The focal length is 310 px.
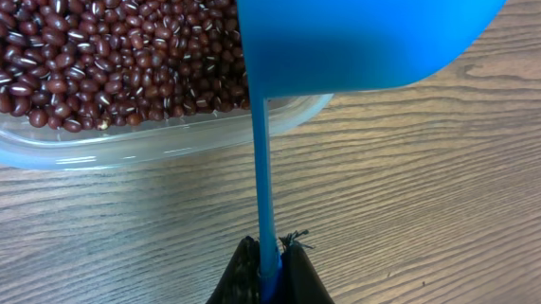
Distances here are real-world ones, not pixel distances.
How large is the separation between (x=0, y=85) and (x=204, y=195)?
115mm

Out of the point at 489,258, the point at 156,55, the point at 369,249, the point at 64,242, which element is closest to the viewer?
the point at 156,55

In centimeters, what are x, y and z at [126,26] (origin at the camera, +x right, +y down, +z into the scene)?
(-7.0, -6.1, 15.0)

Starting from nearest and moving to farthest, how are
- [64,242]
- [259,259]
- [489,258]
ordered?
[259,259] < [64,242] < [489,258]

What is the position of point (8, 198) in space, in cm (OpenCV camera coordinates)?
(-14.1, 2.5, 16.9)

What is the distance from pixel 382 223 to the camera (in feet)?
0.829

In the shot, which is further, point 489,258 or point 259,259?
point 489,258

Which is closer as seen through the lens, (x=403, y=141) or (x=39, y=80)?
(x=39, y=80)

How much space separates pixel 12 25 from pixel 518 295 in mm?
471

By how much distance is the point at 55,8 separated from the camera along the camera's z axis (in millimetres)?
133

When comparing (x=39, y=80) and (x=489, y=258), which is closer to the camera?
(x=39, y=80)

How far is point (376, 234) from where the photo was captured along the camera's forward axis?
0.252m

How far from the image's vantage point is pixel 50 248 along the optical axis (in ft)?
0.588

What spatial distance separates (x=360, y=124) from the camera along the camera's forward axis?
0.764 feet

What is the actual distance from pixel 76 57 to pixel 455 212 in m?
0.310

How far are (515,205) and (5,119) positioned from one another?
40.4 cm

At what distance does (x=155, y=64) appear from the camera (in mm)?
155

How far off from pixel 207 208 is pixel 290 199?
58 mm

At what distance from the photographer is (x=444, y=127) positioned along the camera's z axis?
26.0 cm

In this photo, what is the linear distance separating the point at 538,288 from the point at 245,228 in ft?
1.153

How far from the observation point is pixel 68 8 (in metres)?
0.137

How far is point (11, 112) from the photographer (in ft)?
0.408

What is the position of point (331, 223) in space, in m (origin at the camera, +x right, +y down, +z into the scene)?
(0.047, 0.055, 0.237)
